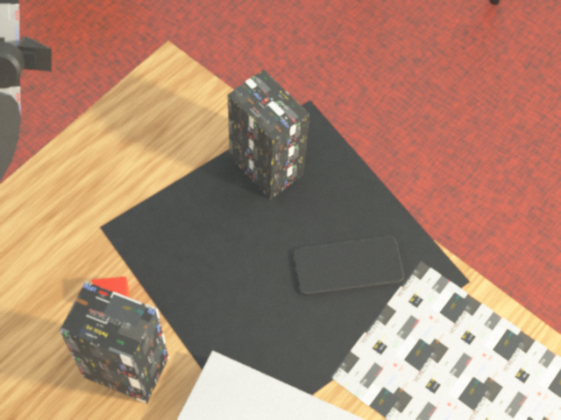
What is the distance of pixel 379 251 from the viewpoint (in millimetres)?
1314

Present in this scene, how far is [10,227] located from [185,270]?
0.254 m

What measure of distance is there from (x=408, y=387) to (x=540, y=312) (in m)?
1.093

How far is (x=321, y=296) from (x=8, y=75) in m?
0.518

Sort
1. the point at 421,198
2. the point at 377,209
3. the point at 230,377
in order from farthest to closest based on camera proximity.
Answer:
the point at 421,198 → the point at 377,209 → the point at 230,377

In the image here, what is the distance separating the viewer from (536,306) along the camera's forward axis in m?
2.242

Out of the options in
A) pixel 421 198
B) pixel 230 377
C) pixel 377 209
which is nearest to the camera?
pixel 230 377

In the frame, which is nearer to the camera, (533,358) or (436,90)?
(533,358)

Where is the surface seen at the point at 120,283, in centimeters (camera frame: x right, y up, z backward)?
(-21.1, -9.6, -125.9)

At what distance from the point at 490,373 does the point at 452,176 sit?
119.7cm

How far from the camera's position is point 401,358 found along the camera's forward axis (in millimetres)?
1254

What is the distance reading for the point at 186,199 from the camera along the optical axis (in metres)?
1.352

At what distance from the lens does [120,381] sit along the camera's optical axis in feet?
3.829

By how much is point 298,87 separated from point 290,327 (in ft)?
4.353

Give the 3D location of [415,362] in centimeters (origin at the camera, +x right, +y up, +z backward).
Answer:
(17.6, -20.0, -125.2)

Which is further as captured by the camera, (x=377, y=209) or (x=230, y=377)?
(x=377, y=209)

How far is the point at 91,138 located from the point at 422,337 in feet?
1.815

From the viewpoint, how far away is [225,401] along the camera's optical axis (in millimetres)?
1184

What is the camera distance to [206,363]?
1206 millimetres

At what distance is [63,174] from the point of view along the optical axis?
1.366m

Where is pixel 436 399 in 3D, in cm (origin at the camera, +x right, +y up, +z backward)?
(20.1, -24.4, -123.0)

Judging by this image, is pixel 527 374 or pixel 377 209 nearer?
pixel 527 374

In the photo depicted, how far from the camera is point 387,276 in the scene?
129.8 centimetres
